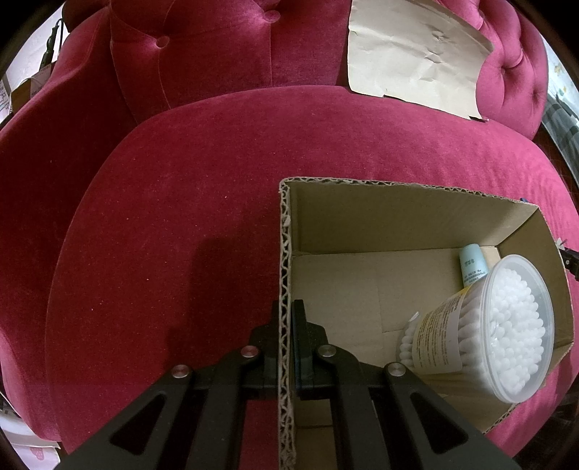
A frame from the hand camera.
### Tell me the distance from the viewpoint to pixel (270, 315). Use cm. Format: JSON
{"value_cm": 13.1}

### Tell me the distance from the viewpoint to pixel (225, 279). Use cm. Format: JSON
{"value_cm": 14.3}

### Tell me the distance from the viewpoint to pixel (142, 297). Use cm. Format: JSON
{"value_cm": 13.8}

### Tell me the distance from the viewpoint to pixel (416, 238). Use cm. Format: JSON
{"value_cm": 12.9}

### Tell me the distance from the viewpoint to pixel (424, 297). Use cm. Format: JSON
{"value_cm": 13.1}

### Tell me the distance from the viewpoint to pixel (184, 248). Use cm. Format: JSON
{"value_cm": 15.6}

